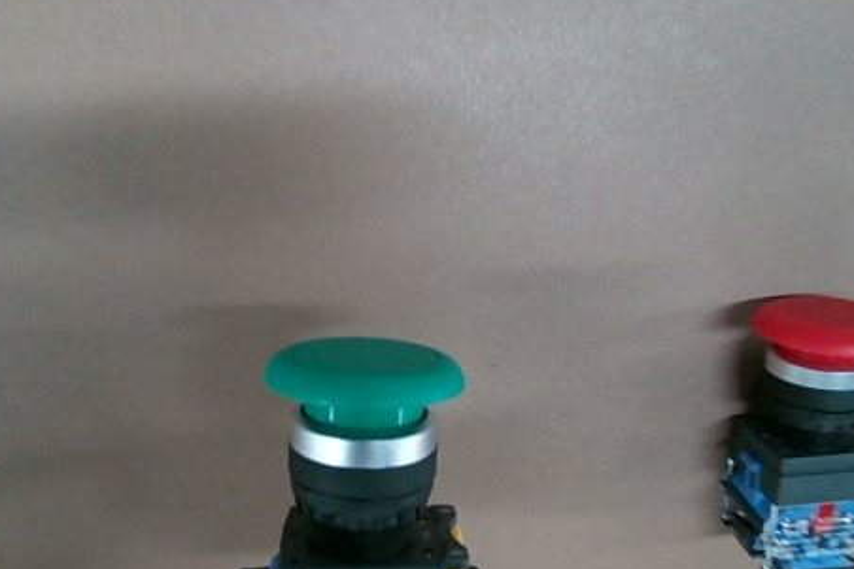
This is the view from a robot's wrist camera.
I need the length of the round-capped green button at column 352, row 382.
=> About 3.7 centimeters, I think.
How distant is the red button at column 819, row 331 from the round-capped green button at column 352, row 382?
=> Looks like 13.2 centimeters.
Need the closer of the round-capped green button at column 352, row 382 and the red button at column 819, row 331 to the camera.
=> The round-capped green button is nearer the lens.
